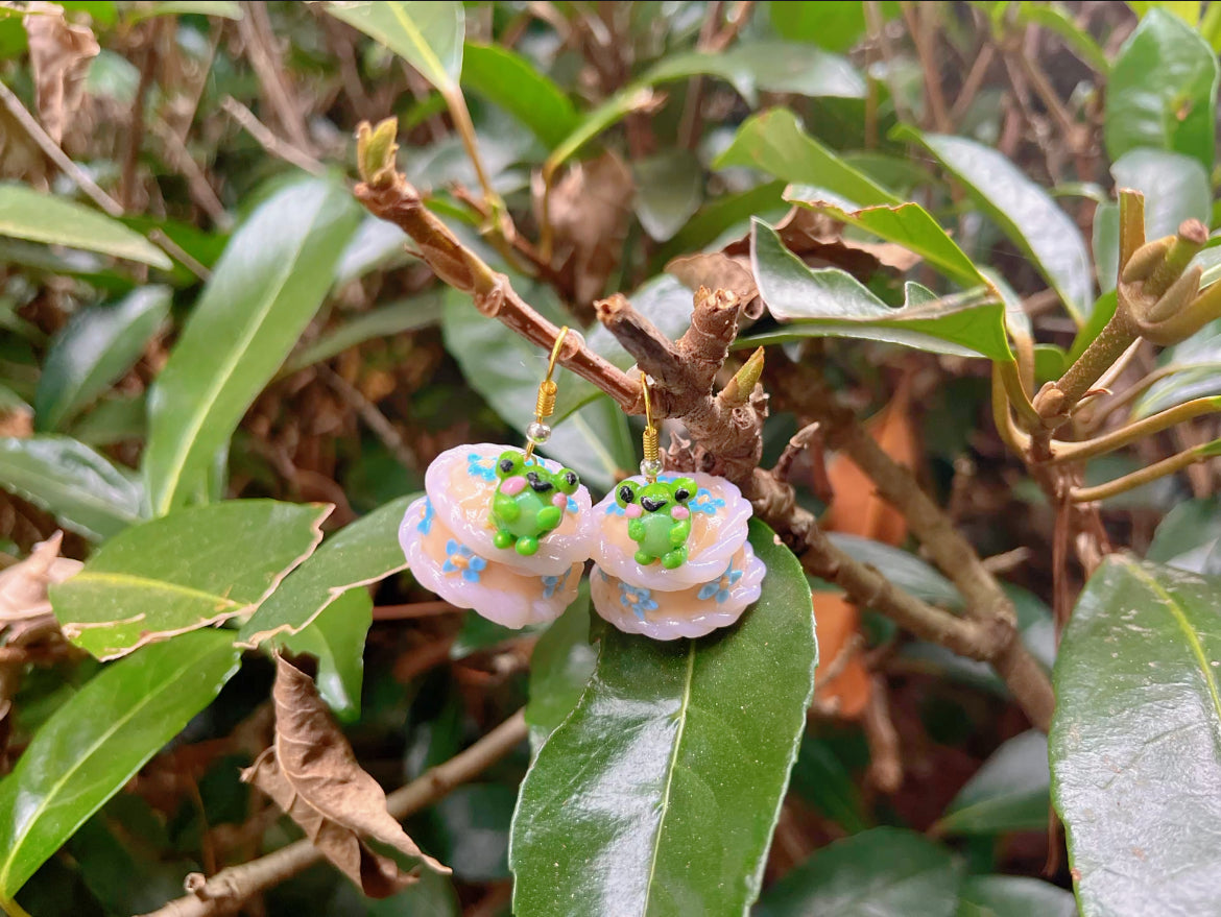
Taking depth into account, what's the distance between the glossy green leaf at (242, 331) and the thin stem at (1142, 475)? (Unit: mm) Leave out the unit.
160
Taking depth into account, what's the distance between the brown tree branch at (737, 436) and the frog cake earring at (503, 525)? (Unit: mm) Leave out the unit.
33
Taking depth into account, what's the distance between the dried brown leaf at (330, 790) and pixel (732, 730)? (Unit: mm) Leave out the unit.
55
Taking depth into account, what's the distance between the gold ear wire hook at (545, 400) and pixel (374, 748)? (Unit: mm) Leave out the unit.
138
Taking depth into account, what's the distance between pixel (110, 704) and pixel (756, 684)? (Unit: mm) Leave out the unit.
98
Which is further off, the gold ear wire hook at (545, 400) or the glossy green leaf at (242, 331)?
glossy green leaf
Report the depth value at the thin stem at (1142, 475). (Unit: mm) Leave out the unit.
140
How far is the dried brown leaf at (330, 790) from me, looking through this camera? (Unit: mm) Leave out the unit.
131
